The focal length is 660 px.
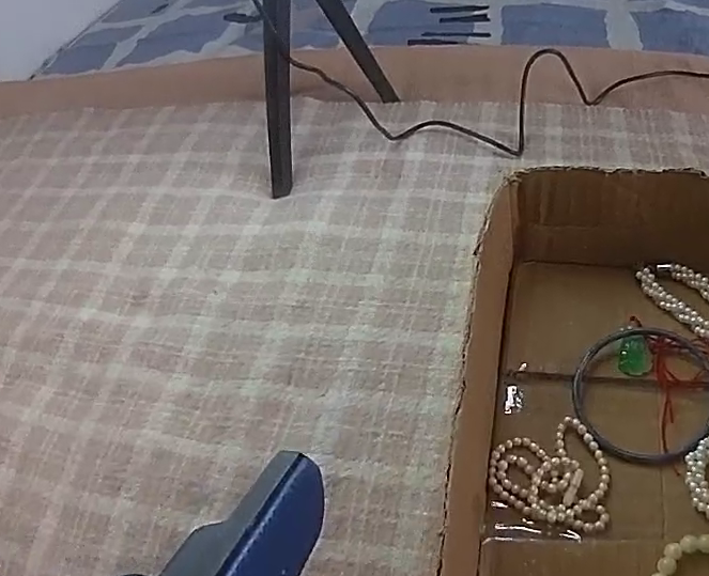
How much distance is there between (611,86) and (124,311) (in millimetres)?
405

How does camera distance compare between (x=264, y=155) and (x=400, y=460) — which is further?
(x=264, y=155)

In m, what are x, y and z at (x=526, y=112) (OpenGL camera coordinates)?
(0.127, 0.134, -0.475)

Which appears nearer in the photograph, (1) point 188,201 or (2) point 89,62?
(1) point 188,201

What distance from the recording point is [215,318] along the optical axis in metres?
0.38

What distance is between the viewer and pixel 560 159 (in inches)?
17.01

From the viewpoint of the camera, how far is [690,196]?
307mm

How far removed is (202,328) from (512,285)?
0.18 meters

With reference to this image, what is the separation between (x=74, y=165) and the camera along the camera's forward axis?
538 millimetres

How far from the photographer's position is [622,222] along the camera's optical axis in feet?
1.07

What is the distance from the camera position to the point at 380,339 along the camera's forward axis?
34.9 centimetres

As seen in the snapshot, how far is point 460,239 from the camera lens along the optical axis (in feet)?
1.29

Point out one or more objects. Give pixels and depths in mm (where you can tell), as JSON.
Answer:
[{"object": "tripod", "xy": [277, 91], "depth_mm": 442}, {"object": "open cardboard box", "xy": [469, 390], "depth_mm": 254}, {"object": "green pendant", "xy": [633, 355], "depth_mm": 297}, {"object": "plaid blanket", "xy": [120, 347], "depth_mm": 381}, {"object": "small pearl strand", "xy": [553, 481]}, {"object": "dark bangle", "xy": [651, 403]}]

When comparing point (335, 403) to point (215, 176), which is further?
point (215, 176)

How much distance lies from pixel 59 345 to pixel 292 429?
0.18 metres

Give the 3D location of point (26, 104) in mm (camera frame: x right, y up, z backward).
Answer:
(-376, 191, -645)

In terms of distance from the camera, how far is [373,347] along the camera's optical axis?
346mm

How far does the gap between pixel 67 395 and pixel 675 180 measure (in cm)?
36.0
